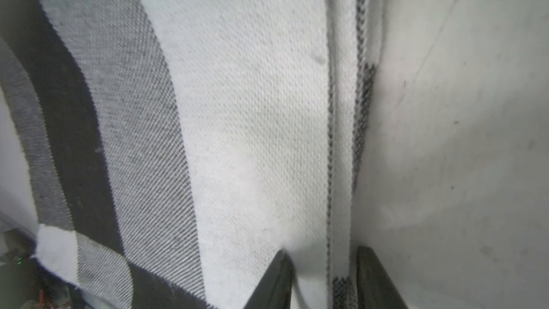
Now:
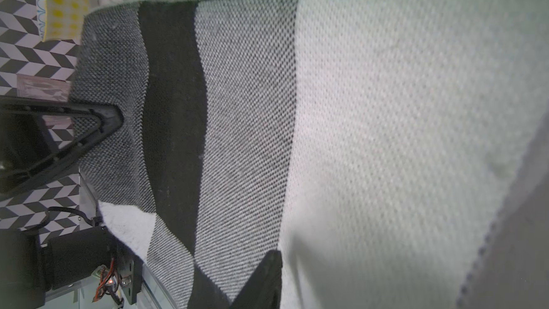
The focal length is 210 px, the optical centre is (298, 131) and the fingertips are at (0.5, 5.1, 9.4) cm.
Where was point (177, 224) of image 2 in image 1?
[99, 231]
